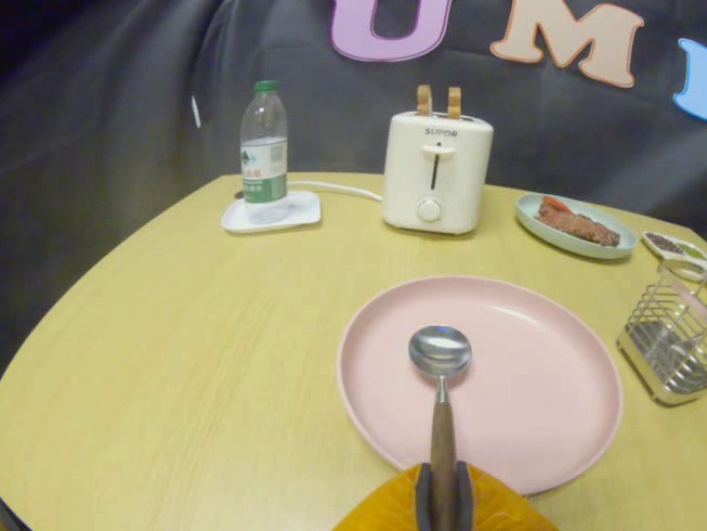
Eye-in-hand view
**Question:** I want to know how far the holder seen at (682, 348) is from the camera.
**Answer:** Maybe 0.177 m.

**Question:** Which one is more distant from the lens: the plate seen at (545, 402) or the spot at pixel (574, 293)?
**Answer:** The spot at pixel (574, 293).

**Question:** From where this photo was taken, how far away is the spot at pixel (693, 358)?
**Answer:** Around 0.166 m.

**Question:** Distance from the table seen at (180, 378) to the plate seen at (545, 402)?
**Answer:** They're about 0.272 m apart.

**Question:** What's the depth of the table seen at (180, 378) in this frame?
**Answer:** About 0.241 m from the camera.

